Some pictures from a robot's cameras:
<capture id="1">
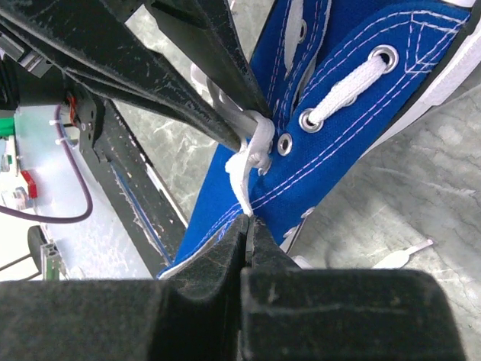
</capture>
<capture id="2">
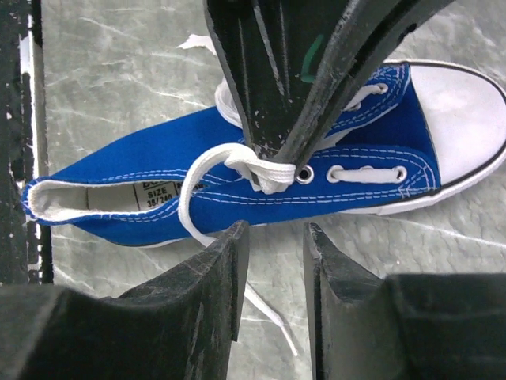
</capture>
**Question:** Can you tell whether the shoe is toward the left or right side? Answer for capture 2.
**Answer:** left

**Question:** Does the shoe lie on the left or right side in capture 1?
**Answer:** right

